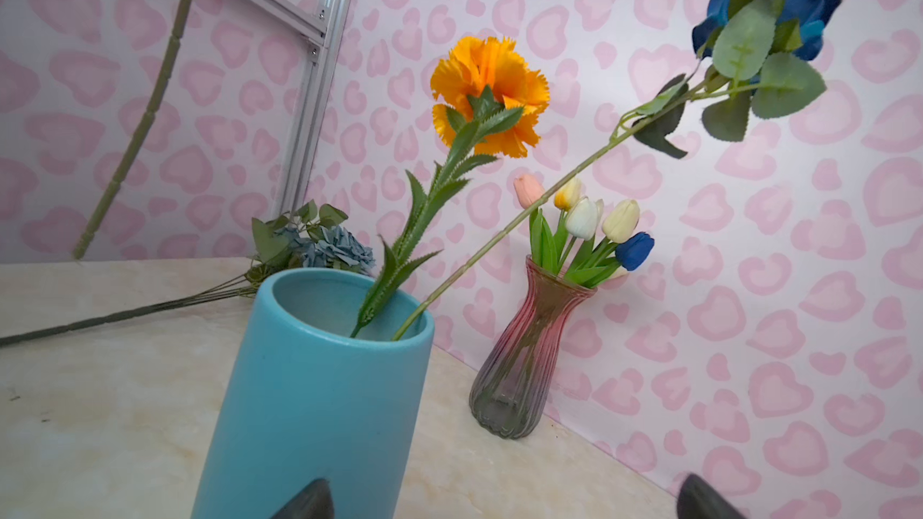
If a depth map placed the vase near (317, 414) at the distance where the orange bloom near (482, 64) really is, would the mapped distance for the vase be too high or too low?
Too high
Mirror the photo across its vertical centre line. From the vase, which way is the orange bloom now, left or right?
Left
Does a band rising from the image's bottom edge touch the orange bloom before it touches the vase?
No
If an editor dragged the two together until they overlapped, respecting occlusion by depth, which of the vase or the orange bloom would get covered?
The orange bloom
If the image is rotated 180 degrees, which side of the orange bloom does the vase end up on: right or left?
Right
